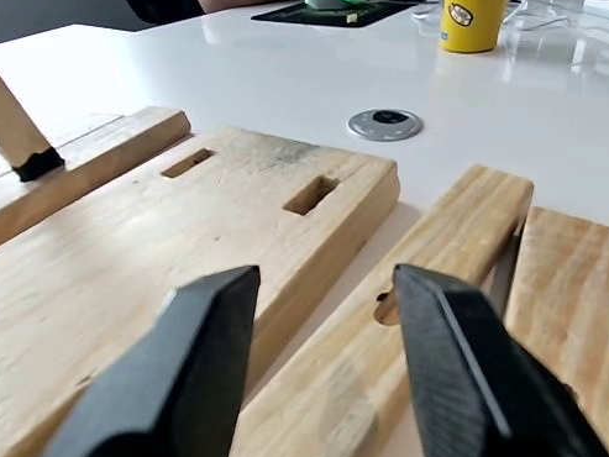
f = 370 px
(1) Could you check if the spot at pixel (x=554, y=258) is closer to the camera than 31 cm?
Solution: yes
(2) distance from camera to the spot at pixel (x=589, y=252) (cm)?
Solution: 14.6 cm
(3) Give me the depth of the seat board at (x=138, y=246). Report lengths in cm.
Solution: 16.6 cm
